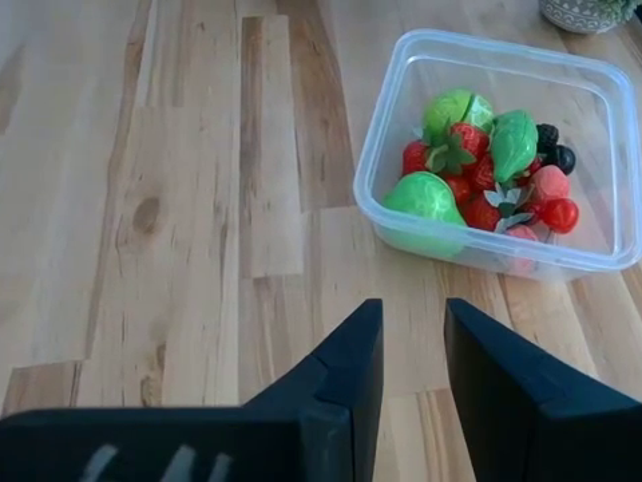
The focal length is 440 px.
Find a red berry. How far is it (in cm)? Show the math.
Location: (559, 212)
Endpoints: (542, 205), (577, 222)
Apparent span = √((577 − 542)² + (222 − 205)²) = 39 px
True span ≈ 2.6 cm
Distance from the camera = focal length × true span / apparent span = 440 × 2.6 / 39 = 29.3 cm
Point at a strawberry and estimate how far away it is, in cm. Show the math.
Location: (482, 180)
Endpoints: (480, 157), (482, 191)
Apparent span = √((482 − 480)² + (191 − 157)²) = 34 px
True span ≈ 2.4 cm
Distance from the camera = focal length × true span / apparent span = 440 × 2.4 / 34 = 31.1 cm
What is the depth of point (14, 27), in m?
0.376
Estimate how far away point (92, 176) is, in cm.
31.2
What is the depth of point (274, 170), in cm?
32.5
